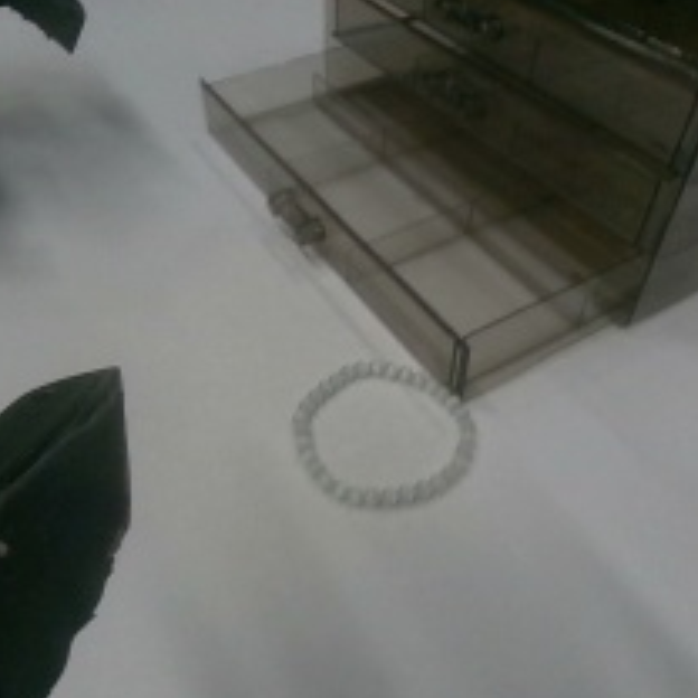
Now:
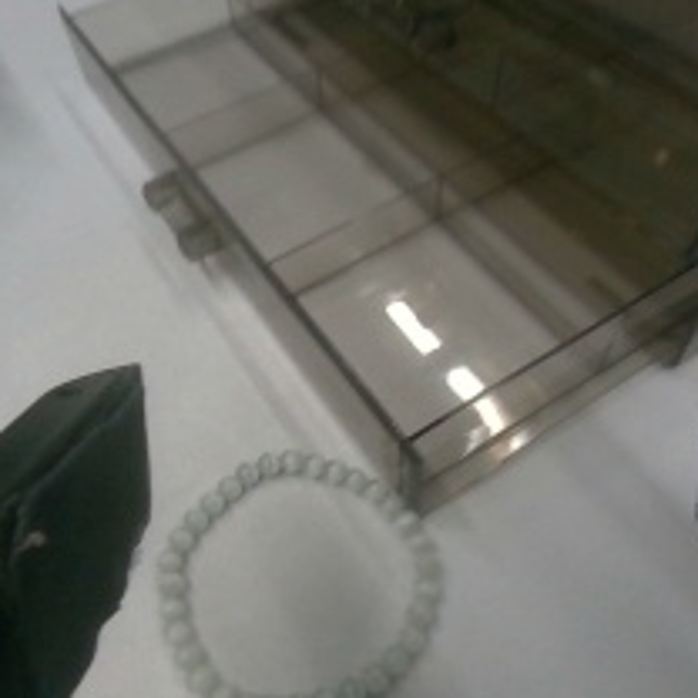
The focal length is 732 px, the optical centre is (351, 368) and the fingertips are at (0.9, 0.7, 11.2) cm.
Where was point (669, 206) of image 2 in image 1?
[622, 212]
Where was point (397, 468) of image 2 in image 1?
[451, 358]
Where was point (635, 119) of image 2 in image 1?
[607, 167]
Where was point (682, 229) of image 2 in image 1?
[630, 228]
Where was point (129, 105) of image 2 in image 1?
[257, 144]
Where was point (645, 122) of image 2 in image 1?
[612, 168]
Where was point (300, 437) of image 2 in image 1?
[379, 354]
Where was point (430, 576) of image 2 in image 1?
[470, 432]
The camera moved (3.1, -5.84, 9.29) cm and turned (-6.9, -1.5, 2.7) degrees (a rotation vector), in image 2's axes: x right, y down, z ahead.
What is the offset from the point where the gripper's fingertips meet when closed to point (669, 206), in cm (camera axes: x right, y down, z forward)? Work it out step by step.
In image 1: (622, 212)
Lens distortion: small
Corrected for the turn = (622, 212) rotated by (6.9, 1.5, -2.7) degrees = (644, 101)
Shift in y = 101 - 206 = -105 px
Pixels from centre = 101 - 368 = -267 px
Depth = (focal length * move down - pixels from centre * move ahead) / shift = (732 * (-5.84) - (-267) * 9.29) / (-105) = (-4274.88 - (-2480.43)) / (-105) = -1794.45 / (-105) = 17.1 cm
Right of the camera = (x - centre x) * depth / focal length = (669 - 351) * 17.1 / 732 = 7.4 cm
Down from the camera = (y - centre y) * depth / focal length = (206 - 368) * 17.1 / 732 = -3.8 cm
Offset = (right, down, depth) - fingertips = (7.4, -3.8, 17.1) - (0.9, 0.7, 11.2) = (6.5, -4.5, 5.9) cm
Between the fingers? no
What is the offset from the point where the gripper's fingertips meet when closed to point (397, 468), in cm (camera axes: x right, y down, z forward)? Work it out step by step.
In image 1: (451, 358)
Lens distortion: small
Corrected for the turn = (451, 358) rotated by (6.9, 1.5, -2.7) degrees = (469, 264)
Shift in y = 264 - 468 = -204 px
Pixels from centre = 264 - 368 = -104 px
Depth = (focal length * move down - pixels from centre * move ahead) / shift = (732 * (-5.84) - (-104) * 9.29) / (-204) = (-4274.88 - (-966.16)) / (-204) = -3308.72 / (-204) = 16.2 cm
Right of the camera = (x - centre x) * depth / focal length = (397 - 351) * 16.2 / 732 = 1.0 cm
Down from the camera = (y - centre y) * depth / focal length = (468 - 368) * 16.2 / 732 = 2.2 cm
Offset = (right, down, depth) - fingertips = (1.0, 2.2, 16.2) - (0.9, 0.7, 11.2) = (0.1, 1.5, 5.0) cm
Between the fingers? no
